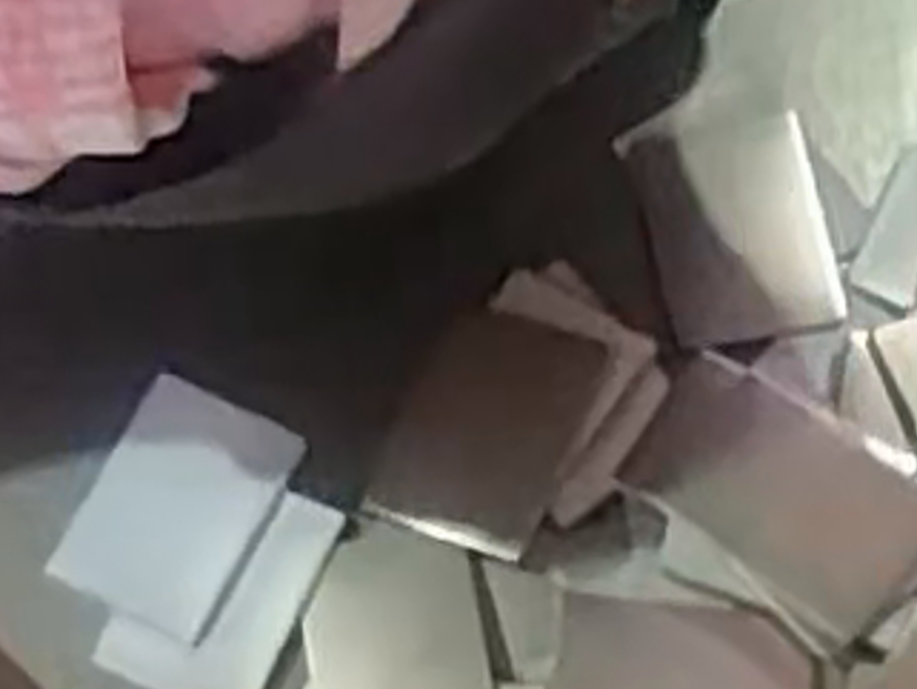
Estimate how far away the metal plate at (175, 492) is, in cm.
38.8
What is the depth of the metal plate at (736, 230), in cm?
39.9
